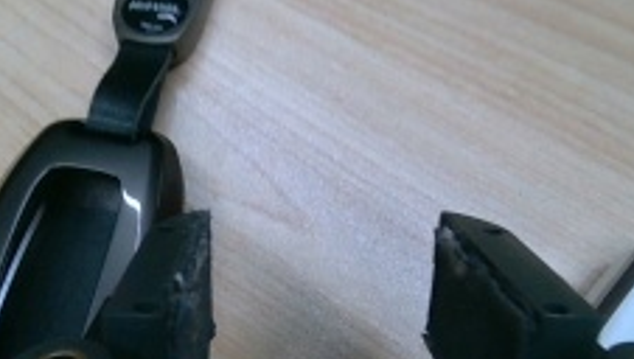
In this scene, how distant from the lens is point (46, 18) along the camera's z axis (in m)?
0.153

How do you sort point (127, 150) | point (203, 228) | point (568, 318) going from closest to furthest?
point (568, 318) < point (203, 228) < point (127, 150)

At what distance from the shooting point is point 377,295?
4.98 inches

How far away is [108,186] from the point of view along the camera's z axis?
11.6cm

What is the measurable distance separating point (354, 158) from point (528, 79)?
4.9 cm

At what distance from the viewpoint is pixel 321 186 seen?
0.137 m

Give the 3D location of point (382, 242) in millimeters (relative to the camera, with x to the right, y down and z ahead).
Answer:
(14, 14, 132)

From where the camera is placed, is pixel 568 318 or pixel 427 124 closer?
pixel 568 318

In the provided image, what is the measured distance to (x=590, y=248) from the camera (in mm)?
135

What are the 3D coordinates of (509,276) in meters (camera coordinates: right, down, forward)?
(0.025, 0.013, 0.080)

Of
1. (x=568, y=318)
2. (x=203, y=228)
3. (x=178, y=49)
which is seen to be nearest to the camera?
(x=568, y=318)

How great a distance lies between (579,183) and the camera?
143mm

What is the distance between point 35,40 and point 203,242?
0.289 ft

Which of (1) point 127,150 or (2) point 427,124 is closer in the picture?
(1) point 127,150

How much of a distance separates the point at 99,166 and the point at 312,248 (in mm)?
47

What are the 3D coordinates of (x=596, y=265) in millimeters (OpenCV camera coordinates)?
(60, 19, 134)

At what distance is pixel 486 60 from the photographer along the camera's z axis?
15.7cm

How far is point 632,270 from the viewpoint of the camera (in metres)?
0.121

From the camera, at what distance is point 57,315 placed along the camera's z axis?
0.106m

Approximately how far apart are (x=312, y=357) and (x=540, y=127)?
0.077 metres

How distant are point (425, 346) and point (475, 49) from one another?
7.7 cm
